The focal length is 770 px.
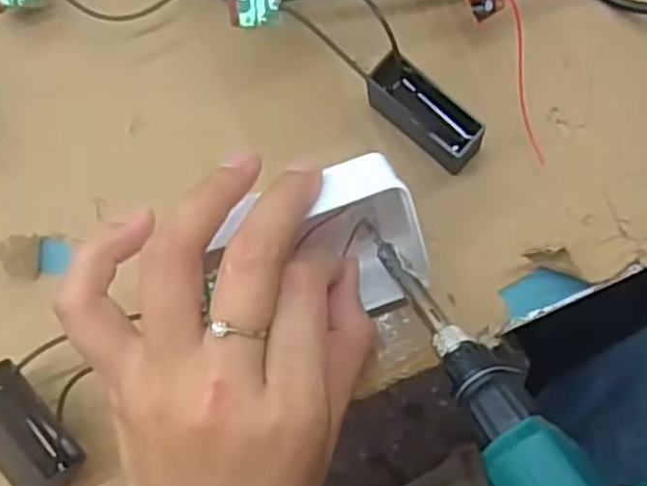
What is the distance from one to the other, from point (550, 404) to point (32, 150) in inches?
12.64

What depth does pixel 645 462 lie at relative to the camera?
1.384 ft

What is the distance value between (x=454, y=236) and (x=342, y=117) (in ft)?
0.224

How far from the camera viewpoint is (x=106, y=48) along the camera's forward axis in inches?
13.29

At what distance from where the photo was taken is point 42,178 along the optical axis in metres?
0.334

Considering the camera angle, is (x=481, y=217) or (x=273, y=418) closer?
(x=273, y=418)

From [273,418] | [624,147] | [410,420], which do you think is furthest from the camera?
[410,420]

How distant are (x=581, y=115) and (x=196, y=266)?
17.6cm

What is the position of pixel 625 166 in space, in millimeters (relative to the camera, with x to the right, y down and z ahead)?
(128, -33, 310)

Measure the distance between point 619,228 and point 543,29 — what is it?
91 mm

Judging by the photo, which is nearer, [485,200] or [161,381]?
[161,381]

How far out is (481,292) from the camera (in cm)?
30.9

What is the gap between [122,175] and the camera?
13.00 inches

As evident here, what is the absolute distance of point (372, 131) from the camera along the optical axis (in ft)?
1.066

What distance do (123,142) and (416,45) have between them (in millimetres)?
128

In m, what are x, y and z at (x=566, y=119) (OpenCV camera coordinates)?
(0.104, -0.052, 0.316)

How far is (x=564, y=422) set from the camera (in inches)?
17.88

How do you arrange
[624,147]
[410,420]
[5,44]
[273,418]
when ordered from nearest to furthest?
[273,418]
[624,147]
[5,44]
[410,420]

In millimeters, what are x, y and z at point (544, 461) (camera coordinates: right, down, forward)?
(62, 61, 205)

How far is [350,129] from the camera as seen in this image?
32.6cm

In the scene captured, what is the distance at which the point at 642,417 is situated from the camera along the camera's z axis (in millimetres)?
428

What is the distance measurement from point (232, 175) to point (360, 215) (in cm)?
6.2
